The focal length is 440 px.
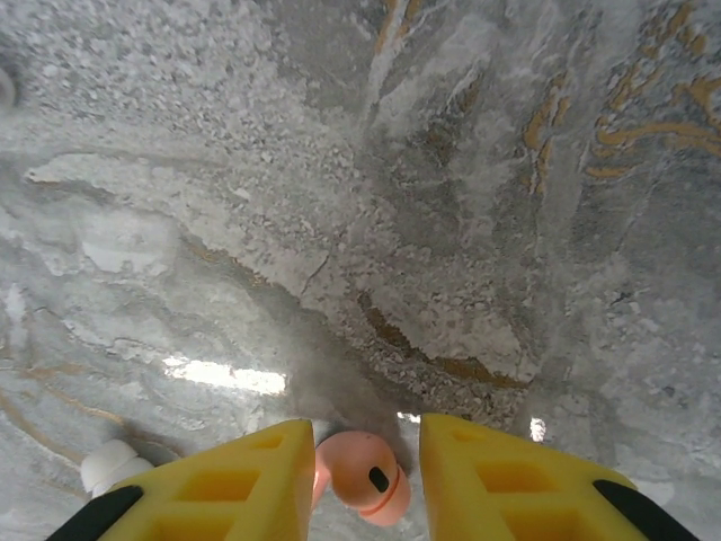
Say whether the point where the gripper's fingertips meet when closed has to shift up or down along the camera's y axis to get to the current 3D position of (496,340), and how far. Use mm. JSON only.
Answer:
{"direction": "up", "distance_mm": 21}

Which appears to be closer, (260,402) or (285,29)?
(285,29)

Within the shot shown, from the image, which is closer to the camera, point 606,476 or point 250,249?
point 606,476

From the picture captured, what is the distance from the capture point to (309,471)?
0.086 m

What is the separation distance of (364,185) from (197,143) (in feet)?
0.118

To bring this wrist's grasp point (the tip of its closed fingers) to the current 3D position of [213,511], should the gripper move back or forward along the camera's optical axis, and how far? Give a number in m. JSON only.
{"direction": "back", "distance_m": 0.035}

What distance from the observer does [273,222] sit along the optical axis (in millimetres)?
92

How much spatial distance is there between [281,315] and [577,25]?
7.9 centimetres

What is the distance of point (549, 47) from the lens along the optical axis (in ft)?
0.251

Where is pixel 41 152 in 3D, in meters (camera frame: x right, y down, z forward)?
(-0.072, -0.026, 0.097)

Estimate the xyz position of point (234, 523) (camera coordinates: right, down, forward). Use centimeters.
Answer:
(-1.7, 3.3, 5.6)

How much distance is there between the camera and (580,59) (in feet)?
0.250

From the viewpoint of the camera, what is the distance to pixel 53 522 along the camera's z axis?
125 millimetres

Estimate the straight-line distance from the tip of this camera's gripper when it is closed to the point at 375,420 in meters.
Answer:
0.007

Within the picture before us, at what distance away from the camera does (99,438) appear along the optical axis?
0.115 meters

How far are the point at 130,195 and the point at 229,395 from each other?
2.00 inches

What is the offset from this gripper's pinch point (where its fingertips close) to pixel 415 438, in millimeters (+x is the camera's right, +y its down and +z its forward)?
(11, 3, 6)

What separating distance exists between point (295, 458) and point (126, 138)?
0.243 ft

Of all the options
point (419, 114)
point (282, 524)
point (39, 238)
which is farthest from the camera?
point (39, 238)

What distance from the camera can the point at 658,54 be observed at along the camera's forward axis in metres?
0.074

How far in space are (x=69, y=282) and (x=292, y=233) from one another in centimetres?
5.8

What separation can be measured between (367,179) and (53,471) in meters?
0.118

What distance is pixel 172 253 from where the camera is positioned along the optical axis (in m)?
0.098

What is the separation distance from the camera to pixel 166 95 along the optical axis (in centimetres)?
8.9

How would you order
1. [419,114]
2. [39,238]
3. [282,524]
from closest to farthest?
[282,524] → [419,114] → [39,238]

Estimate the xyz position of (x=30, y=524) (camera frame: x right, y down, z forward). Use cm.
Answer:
(-9.7, 7.4, 12.7)

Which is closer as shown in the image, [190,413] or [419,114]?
[419,114]
